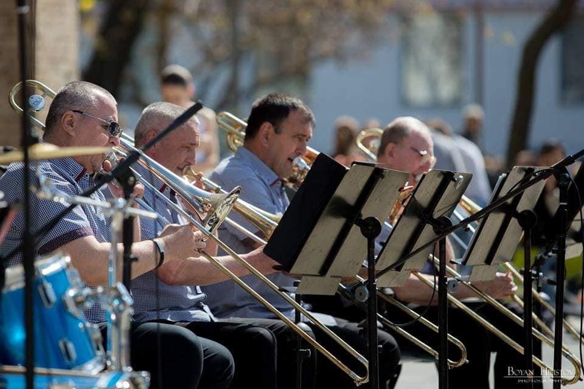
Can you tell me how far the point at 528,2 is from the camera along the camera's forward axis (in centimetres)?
4903

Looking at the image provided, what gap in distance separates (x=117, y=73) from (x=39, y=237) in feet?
61.5

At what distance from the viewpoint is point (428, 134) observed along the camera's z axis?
10953 millimetres

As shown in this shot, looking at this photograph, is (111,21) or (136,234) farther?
(111,21)

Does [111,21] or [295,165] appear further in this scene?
[111,21]

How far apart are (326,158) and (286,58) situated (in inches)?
1443

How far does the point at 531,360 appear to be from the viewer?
8719mm

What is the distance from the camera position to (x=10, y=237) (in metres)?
7.21

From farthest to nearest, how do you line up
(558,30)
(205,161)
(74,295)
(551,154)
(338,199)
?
(558,30)
(551,154)
(205,161)
(338,199)
(74,295)

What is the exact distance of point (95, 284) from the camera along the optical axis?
23.1ft

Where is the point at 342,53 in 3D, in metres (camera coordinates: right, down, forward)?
(1.15, -3.19, 43.41)

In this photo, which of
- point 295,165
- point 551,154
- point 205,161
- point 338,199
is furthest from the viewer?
point 551,154

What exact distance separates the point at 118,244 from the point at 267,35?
115 feet

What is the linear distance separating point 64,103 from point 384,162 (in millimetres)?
3589

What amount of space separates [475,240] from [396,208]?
1.43 m

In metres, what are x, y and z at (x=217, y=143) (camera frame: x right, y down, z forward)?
(-0.65, -0.44, 16.80)

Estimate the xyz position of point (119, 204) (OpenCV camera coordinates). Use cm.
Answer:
(-51, 3, 566)

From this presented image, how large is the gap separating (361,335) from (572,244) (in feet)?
5.46

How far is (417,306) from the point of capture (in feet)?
33.7

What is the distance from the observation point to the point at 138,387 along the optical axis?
553 cm

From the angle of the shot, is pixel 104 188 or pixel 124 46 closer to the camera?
pixel 104 188

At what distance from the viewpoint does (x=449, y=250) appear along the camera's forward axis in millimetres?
10594

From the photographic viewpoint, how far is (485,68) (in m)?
49.8
